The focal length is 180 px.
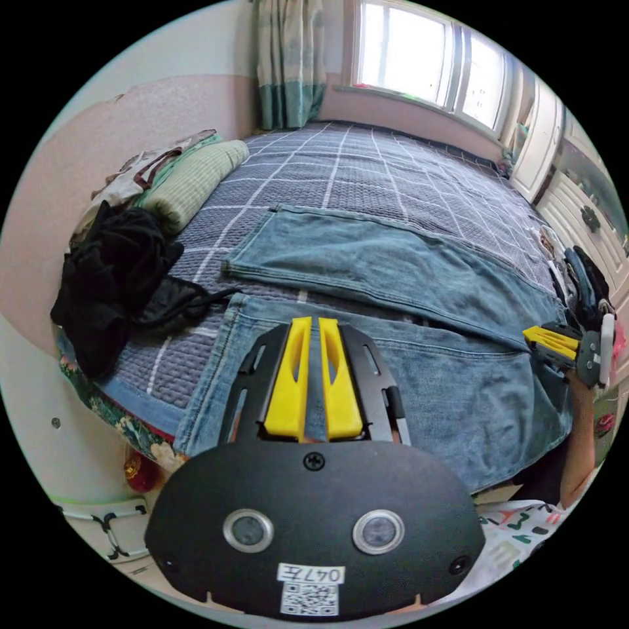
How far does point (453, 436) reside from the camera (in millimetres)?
158

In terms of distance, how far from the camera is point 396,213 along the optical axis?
1.195 feet

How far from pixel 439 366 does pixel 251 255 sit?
317 millimetres

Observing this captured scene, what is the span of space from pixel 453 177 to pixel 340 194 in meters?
0.821

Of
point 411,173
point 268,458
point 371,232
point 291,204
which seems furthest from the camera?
point 411,173

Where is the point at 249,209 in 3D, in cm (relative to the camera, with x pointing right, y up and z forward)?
(-15.8, 25.5, 37.2)

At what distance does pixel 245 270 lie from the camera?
26.2 centimetres

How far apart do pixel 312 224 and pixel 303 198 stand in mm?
126

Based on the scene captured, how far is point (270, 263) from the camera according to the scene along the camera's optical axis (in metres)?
0.273

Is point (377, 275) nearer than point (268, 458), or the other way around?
point (268, 458)

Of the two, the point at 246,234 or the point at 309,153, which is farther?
the point at 309,153

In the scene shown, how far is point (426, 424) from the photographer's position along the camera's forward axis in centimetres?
16.5

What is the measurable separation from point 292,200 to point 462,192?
2.487 ft

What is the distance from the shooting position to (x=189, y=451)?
13.5cm

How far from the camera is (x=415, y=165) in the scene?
23.60 inches

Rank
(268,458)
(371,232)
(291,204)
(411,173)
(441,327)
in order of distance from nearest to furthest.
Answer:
1. (268,458)
2. (441,327)
3. (371,232)
4. (291,204)
5. (411,173)

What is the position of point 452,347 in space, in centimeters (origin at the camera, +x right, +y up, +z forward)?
(18.5, -3.9, 20.8)

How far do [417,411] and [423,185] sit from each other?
2.345ft

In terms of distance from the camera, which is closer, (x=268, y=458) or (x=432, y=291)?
(x=268, y=458)

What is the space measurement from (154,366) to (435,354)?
38.1 cm

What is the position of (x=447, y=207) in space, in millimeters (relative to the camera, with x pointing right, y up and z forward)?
(412, 350, 430)

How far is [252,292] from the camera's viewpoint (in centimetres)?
25.3

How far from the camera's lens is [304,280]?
256mm
